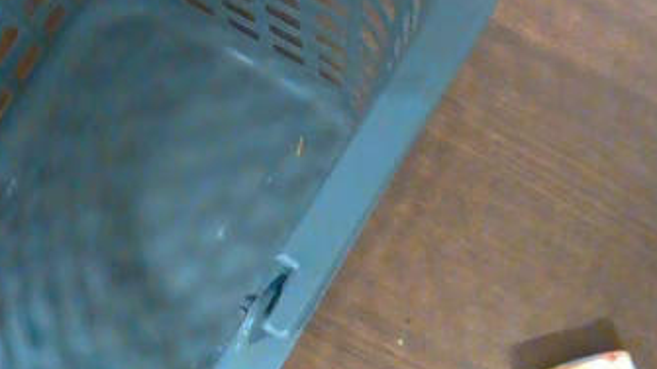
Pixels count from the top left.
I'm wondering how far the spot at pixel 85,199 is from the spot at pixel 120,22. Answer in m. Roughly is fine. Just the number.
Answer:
0.13
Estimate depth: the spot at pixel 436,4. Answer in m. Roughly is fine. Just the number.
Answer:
0.19
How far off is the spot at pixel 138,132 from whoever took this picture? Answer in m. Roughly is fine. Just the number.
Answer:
0.46
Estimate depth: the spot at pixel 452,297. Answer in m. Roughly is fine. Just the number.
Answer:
0.45
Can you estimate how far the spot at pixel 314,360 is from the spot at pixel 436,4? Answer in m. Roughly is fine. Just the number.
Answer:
0.31
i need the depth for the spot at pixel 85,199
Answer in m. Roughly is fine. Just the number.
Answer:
0.46
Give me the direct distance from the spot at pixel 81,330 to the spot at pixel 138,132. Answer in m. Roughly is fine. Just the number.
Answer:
0.14
